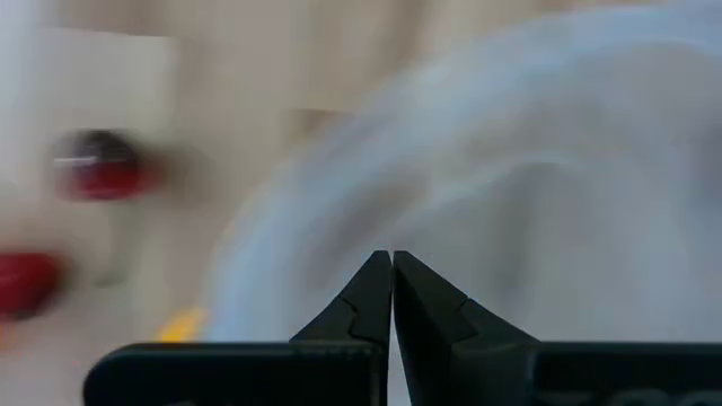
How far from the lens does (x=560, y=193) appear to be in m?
0.132

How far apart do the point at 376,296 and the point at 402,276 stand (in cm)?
1.4

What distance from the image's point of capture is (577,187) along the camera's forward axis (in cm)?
13.2

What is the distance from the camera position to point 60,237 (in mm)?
129

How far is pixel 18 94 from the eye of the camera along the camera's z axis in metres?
0.122

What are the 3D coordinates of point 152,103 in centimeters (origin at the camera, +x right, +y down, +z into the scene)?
(-7.2, -3.5, 12.3)

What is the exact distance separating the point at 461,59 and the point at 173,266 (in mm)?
126

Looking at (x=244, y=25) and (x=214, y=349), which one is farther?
(x=244, y=25)

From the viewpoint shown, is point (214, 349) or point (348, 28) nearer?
point (214, 349)

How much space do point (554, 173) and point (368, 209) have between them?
0.068 m

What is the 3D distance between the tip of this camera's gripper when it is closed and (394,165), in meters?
0.039

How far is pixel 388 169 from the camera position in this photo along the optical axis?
129 millimetres

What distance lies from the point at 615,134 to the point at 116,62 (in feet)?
0.573

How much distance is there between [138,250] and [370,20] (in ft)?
0.376

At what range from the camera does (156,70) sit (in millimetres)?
122

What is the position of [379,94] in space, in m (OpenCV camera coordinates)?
(0.005, -0.039, 0.126)

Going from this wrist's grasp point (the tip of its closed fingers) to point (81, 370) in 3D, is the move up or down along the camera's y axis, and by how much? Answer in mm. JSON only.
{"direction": "down", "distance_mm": 43}

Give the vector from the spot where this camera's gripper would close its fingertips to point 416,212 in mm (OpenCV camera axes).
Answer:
(9, -17, 22)

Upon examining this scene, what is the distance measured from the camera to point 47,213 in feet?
0.418

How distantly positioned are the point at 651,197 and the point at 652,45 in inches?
2.11

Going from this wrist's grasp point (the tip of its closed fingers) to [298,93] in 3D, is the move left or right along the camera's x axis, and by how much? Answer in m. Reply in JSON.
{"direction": "left", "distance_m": 0.032}

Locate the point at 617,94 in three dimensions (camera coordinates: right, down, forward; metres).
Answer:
(0.090, -0.040, 0.128)

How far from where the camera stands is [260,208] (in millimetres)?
130

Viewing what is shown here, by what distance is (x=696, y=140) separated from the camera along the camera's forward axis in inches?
5.13

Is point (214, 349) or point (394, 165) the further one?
point (394, 165)
